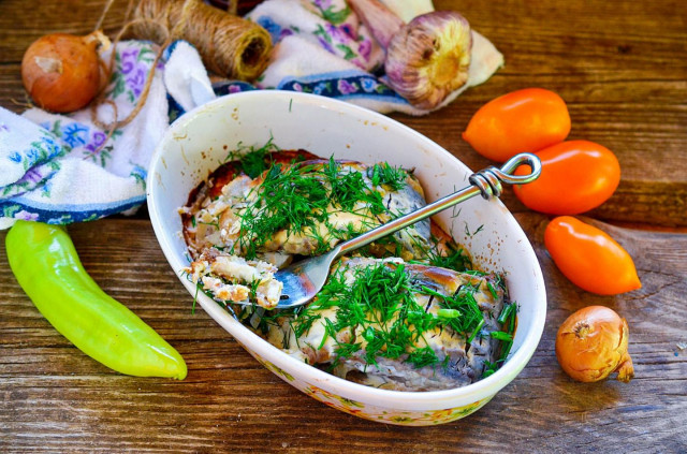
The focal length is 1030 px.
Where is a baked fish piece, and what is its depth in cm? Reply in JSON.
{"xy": [304, 210], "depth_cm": 55.4}
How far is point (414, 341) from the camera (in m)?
0.511
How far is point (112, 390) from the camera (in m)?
0.562
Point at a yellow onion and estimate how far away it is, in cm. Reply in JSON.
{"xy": [62, 70], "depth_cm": 64.8}
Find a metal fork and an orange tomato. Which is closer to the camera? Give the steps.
Metal fork: at (320, 265), depth ≈ 54.1 cm
Orange tomato: at (519, 123), depth ≈ 64.6 cm
Comparison: 54.1 < 64.6
Closer: metal fork
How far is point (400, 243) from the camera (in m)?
0.564
